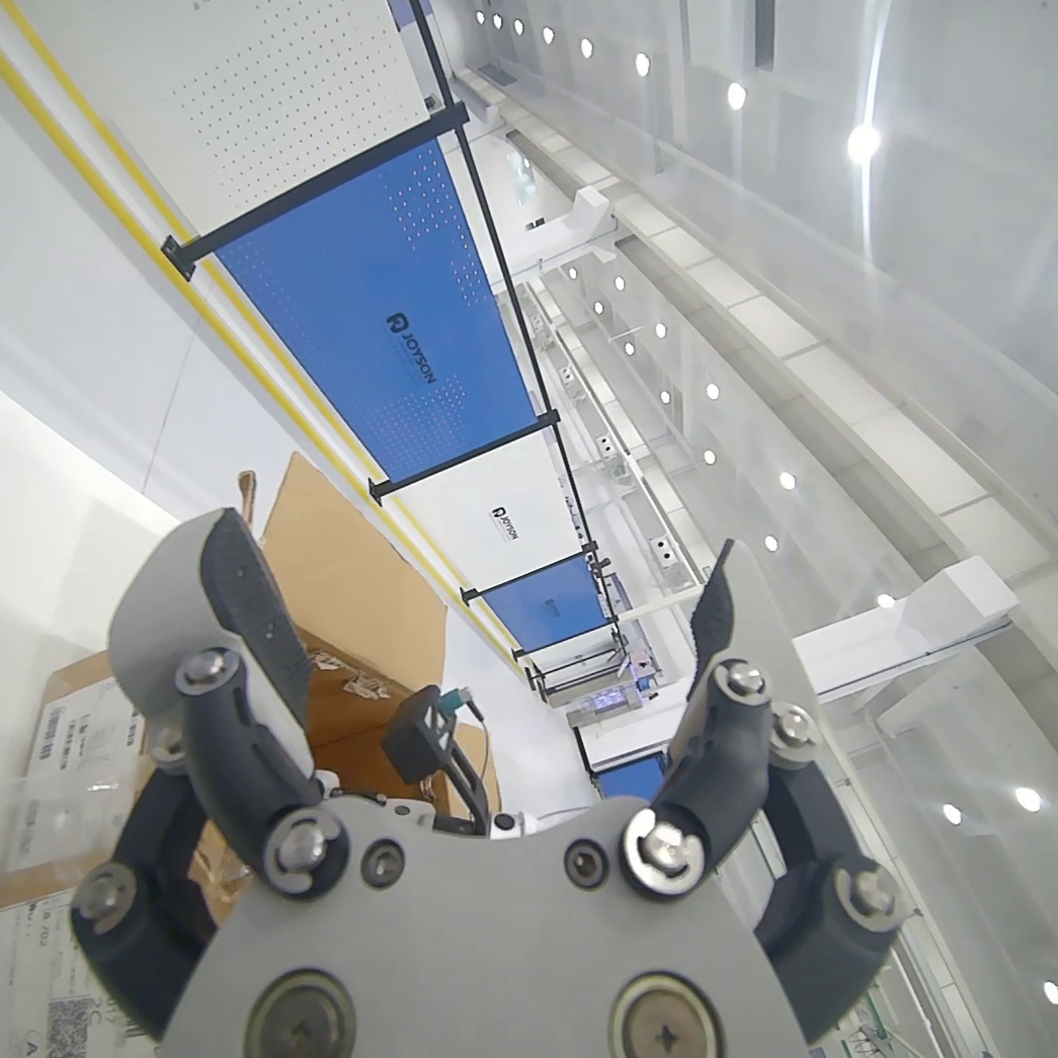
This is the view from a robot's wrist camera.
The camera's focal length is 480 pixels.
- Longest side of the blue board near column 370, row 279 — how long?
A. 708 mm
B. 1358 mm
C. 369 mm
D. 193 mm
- B. 1358 mm
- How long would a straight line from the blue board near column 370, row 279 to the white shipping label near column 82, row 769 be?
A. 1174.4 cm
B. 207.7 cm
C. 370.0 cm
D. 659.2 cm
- B. 207.7 cm
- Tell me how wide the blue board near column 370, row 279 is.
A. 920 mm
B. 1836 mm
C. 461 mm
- A. 920 mm
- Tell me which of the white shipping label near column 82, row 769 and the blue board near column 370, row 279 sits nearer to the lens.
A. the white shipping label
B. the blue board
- A. the white shipping label
